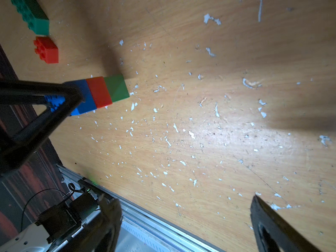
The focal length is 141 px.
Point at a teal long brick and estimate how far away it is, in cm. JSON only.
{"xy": [34, 16], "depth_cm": 23.8}
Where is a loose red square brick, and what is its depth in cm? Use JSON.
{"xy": [46, 49], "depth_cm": 25.8}
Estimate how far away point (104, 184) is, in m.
0.414
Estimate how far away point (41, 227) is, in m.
0.336
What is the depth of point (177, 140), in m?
0.194
